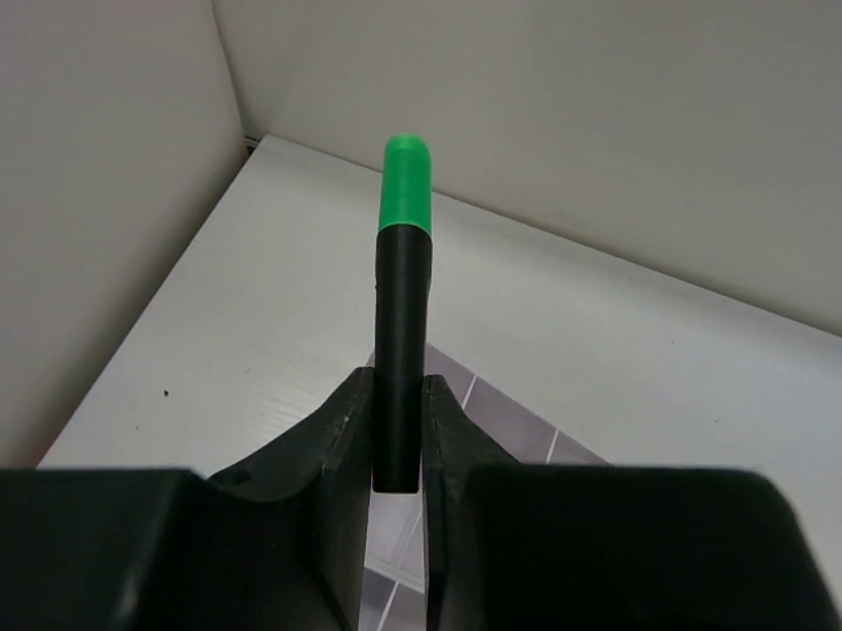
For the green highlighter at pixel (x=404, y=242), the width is 1.3 cm.
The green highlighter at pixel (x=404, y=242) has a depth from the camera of 14.1 cm.
